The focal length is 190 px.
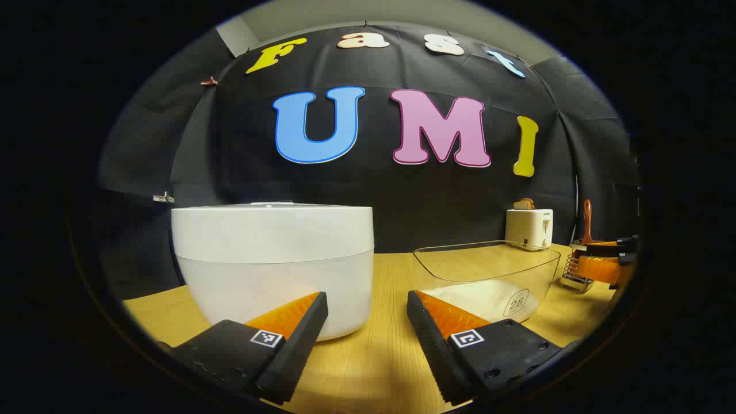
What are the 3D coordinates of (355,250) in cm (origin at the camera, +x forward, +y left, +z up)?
(17.3, 1.2, -4.3)

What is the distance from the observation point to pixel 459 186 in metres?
0.562

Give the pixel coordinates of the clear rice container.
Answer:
(488, 282)

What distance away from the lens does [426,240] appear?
609 mm

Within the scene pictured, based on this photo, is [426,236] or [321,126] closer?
[321,126]

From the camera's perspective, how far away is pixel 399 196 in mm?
572

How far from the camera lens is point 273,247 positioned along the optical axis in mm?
132

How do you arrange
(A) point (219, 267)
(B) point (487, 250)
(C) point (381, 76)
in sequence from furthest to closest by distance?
(B) point (487, 250)
(C) point (381, 76)
(A) point (219, 267)

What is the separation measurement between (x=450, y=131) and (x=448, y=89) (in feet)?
0.685

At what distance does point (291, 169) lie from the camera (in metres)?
0.549

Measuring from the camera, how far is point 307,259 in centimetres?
14.6

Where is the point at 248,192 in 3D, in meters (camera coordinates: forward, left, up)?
(0.566, 0.434, 0.076)

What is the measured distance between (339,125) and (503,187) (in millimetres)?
642

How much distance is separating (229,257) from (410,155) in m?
0.540

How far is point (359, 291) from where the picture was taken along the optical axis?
183 millimetres

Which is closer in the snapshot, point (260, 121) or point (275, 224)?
point (275, 224)

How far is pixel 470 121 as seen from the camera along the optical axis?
1.607 ft

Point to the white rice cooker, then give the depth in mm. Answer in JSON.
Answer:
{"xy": [273, 265], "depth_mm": 132}

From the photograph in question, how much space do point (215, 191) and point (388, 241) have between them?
72.6 cm
